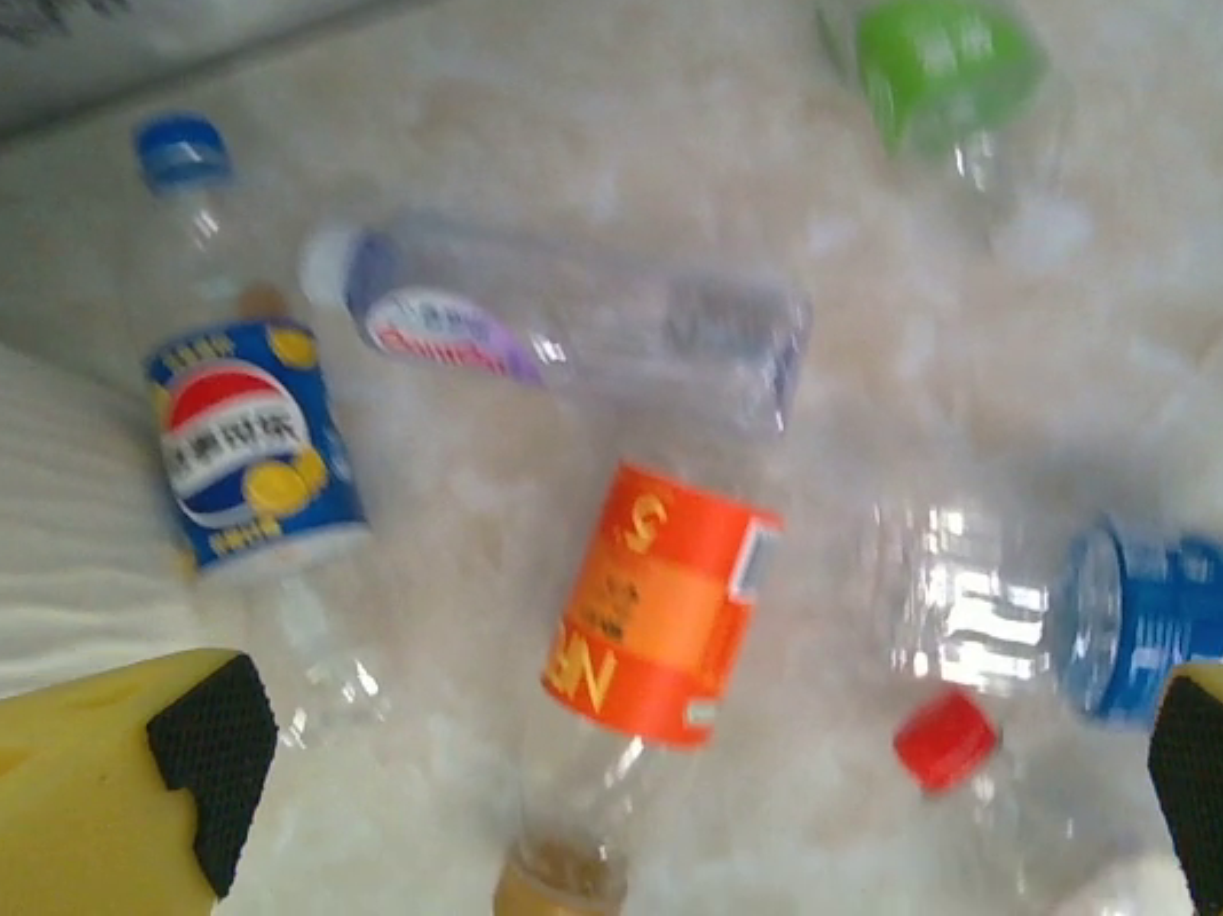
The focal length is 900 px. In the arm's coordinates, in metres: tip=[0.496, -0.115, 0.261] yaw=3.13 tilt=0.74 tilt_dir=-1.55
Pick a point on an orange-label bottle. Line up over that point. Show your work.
Orange-label bottle: at (660, 605)
Where the gripper would land: (722, 660)
Error right in the picture ≈ -0.018 m
Error up in the picture ≈ 0.016 m
Picture right, in the arm's axes = (cos(yaw), sin(yaw)) = (cos(3.13), sin(3.13)) = (-1.000, 0.012)
Picture up, in the arm's axes = (-sin(yaw), cos(yaw)) = (-0.012, -1.000)
Move = error right * picture right + error up * picture up = -0.018 * (-1.000, 0.012) + 0.016 * (-0.012, -1.000) = (0.018, -0.016) m
New position = tip + move = (0.496, -0.115) + (0.018, -0.016) = (0.514, -0.131) m
Distance to move = sqrt(0.018^2 + (-0.016)^2) = 0.024 m
Lined up before moving (within 0.02 m)? 0.024 >= 0.02, so no
